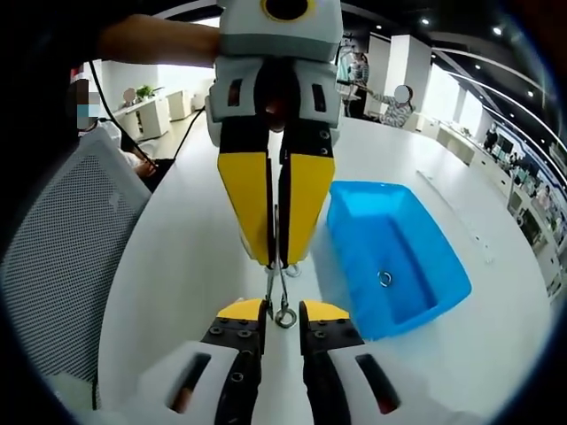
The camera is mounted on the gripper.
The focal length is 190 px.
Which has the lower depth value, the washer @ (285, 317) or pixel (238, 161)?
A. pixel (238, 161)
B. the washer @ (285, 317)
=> A
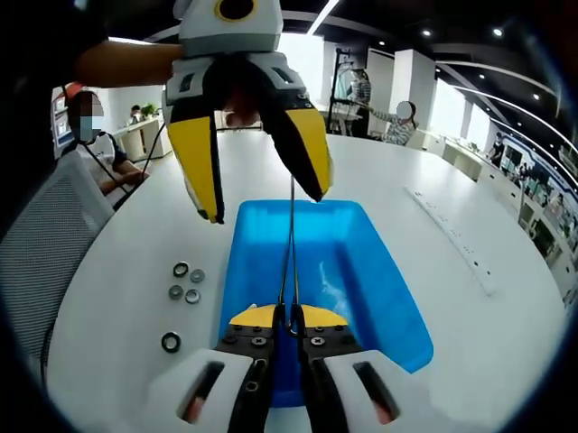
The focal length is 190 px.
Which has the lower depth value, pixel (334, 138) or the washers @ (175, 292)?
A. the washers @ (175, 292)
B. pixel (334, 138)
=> A
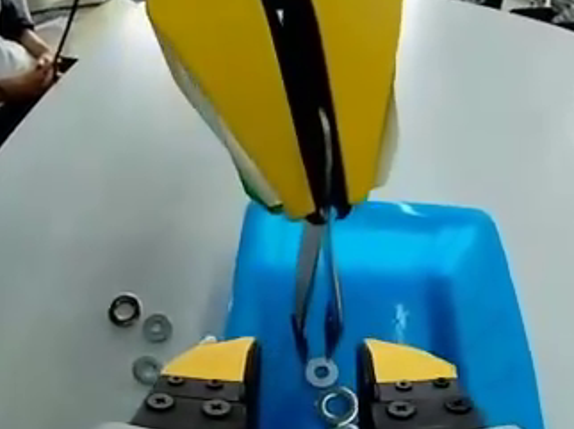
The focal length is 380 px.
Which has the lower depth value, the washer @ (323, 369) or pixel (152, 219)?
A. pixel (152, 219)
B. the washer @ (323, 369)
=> B
